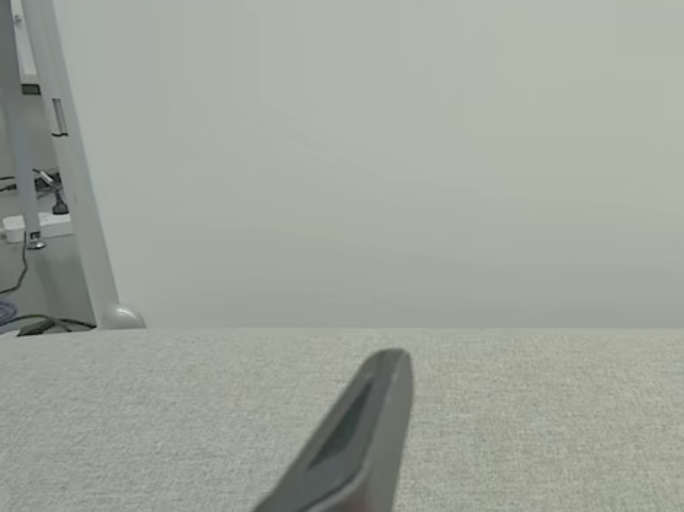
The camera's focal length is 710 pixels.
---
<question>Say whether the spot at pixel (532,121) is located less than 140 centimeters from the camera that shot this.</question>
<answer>yes</answer>
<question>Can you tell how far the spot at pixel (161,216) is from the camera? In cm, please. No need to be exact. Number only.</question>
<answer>77</answer>
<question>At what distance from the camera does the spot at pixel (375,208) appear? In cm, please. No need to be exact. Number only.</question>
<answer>71</answer>
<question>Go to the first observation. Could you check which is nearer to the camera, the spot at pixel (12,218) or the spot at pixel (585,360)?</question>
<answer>spot at pixel (585,360)</answer>
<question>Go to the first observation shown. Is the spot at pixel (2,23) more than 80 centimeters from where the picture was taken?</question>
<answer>yes</answer>
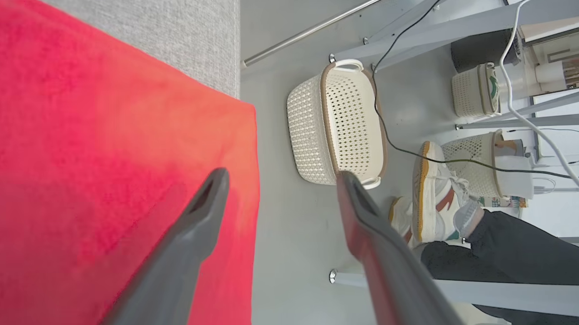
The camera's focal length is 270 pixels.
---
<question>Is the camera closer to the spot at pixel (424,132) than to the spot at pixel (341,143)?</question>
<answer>no</answer>
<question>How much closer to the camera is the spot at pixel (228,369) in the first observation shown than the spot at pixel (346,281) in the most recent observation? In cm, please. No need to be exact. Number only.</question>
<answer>46</answer>
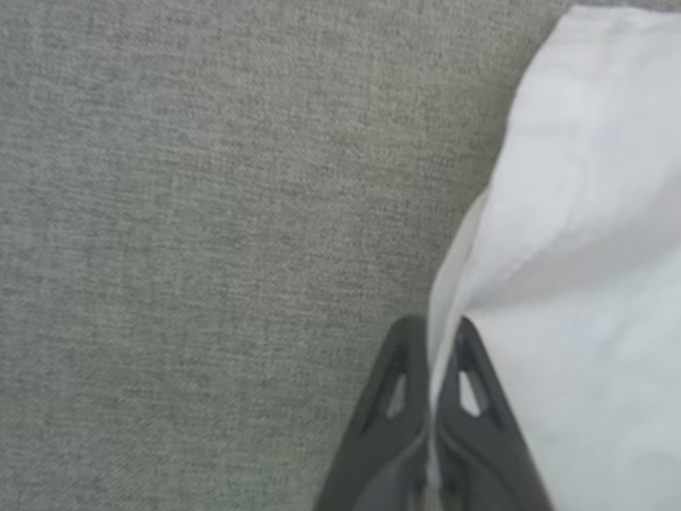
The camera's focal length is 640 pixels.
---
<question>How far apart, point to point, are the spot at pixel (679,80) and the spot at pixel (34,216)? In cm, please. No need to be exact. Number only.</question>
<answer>14</answer>
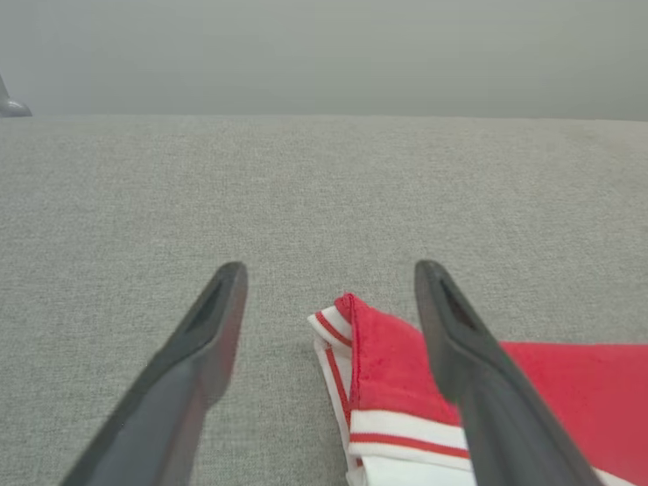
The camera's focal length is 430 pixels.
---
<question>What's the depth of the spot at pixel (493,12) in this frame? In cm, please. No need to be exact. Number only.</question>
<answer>58</answer>
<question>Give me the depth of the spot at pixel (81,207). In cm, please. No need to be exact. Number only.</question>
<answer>29</answer>
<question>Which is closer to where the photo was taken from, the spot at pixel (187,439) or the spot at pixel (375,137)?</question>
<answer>spot at pixel (187,439)</answer>
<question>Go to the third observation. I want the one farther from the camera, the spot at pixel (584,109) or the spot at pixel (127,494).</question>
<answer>spot at pixel (127,494)</answer>
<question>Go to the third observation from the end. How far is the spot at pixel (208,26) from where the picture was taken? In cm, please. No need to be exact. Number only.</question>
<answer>18</answer>
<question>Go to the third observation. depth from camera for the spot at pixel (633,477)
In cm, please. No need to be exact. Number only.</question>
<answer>14</answer>
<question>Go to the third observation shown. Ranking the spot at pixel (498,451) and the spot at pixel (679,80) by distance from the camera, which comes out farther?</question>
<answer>spot at pixel (679,80)</answer>
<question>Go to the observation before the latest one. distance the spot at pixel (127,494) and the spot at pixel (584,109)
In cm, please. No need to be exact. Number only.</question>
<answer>13</answer>
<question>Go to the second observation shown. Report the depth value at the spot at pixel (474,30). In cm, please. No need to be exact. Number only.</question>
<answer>60</answer>
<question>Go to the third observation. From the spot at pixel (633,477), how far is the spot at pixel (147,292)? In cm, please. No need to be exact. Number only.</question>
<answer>12</answer>
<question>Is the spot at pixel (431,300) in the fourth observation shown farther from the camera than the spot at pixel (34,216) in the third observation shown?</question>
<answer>no</answer>
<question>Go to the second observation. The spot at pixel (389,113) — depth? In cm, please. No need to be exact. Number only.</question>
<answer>128</answer>
